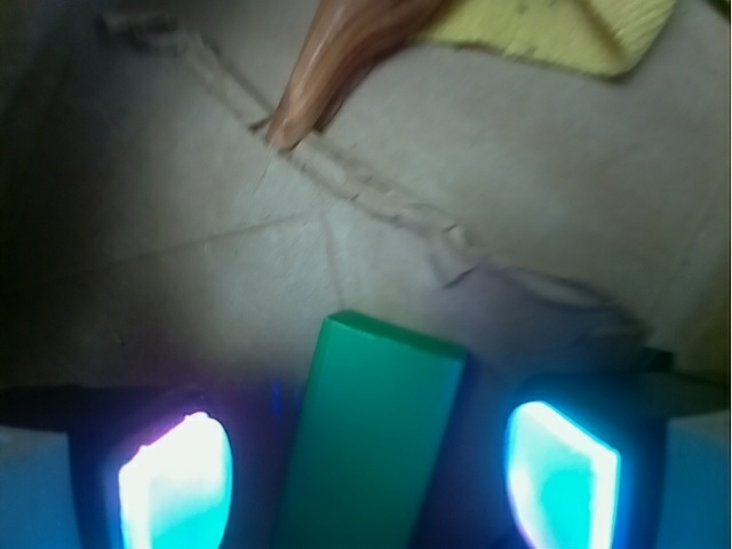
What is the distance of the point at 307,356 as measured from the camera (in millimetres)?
97

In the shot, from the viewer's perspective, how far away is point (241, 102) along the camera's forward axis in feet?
0.318

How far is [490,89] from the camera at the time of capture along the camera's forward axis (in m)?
0.091

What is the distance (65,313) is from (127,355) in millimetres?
23

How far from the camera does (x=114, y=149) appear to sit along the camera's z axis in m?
0.102

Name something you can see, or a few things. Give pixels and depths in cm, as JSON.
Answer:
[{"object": "green block", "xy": [376, 422], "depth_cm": 8.5}]

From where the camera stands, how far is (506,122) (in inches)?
3.56

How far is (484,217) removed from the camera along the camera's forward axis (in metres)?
0.092

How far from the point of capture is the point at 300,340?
9.7cm

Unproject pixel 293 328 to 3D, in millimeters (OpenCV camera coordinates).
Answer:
(-14, 13, 98)

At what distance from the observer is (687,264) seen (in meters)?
0.085

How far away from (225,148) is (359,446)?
82mm

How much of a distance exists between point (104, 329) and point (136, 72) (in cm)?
7.3

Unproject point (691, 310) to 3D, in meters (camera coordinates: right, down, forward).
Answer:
(0.084, 0.008, 0.085)

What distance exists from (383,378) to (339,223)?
39 mm
